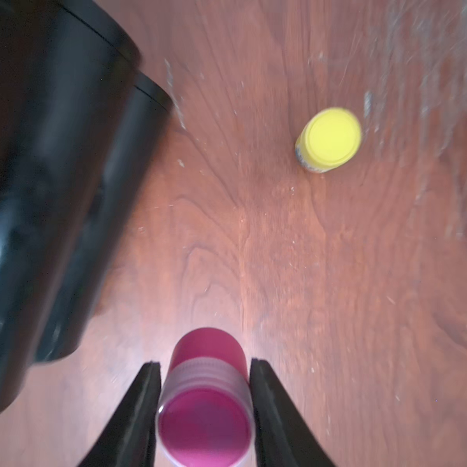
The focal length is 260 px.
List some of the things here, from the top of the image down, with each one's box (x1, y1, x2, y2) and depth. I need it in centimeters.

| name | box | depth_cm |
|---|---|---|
| black plastic object | [36, 74, 172, 362] | 15.9 |
| yellow cylindrical container | [295, 107, 362, 173] | 16.2 |

